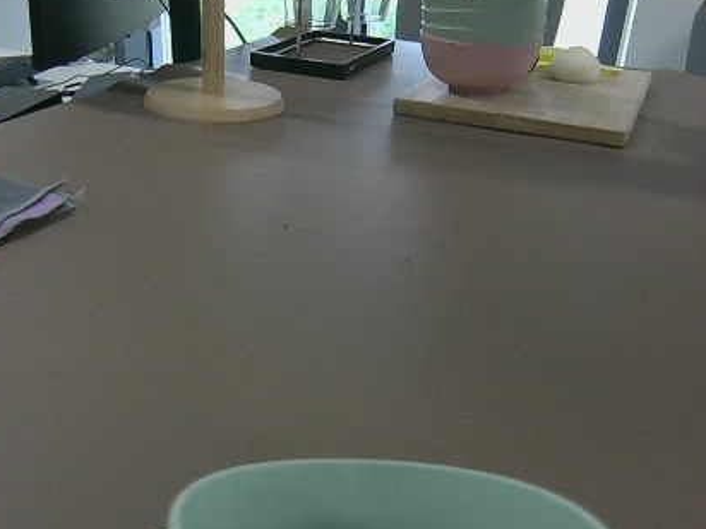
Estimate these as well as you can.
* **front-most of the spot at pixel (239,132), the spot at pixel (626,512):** the spot at pixel (626,512)
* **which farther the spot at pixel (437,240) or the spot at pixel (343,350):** the spot at pixel (437,240)
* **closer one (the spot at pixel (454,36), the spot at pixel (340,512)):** the spot at pixel (340,512)
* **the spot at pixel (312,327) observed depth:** 43 centimeters
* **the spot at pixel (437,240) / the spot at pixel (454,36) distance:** 36 centimeters
